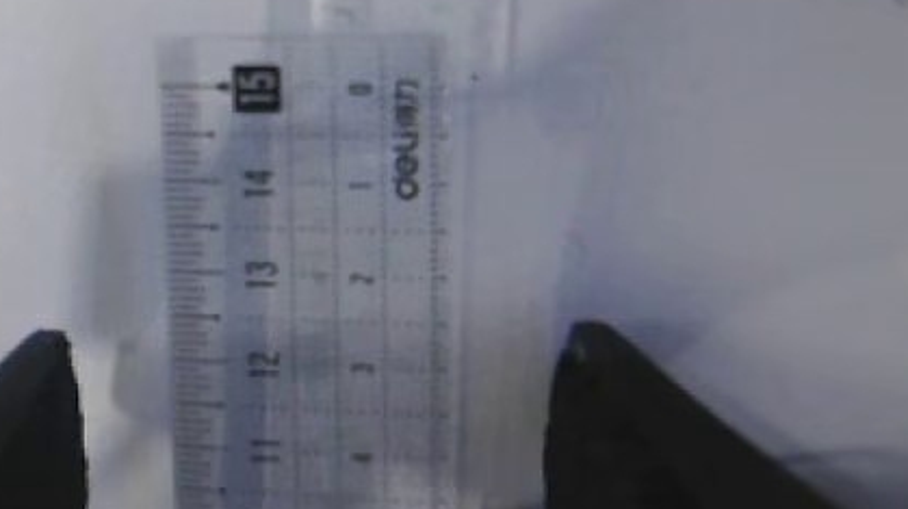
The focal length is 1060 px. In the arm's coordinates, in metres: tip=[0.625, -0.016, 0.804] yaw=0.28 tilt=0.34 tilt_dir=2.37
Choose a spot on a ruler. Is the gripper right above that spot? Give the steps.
Ruler: at (313, 304)
Where the gripper would land: (308, 357)
Offset right in the image ≈ 0.001 m
Offset up in the image ≈ 0.008 m
Image right, in the arm's axes = (cos(yaw), sin(yaw)) = (cos(0.28), sin(0.28)) = (0.961, 0.276)
Image up, in the arm's axes = (-sin(yaw), cos(yaw)) = (-0.276, 0.961)
Move = offset right * image right + offset up * image up = 0.001 * (0.961, 0.276) + 0.008 * (-0.276, 0.961) = (-0.001, 0.008) m
New position = tip + move = (0.625, -0.016) + (-0.001, 0.008) = (0.624, -0.008) m
Distance to move = sqrt((-0.001)^2 + 0.008^2) = 0.008 m
Lined up (within 0.02 m)? 0.008 < 0.02, so yes
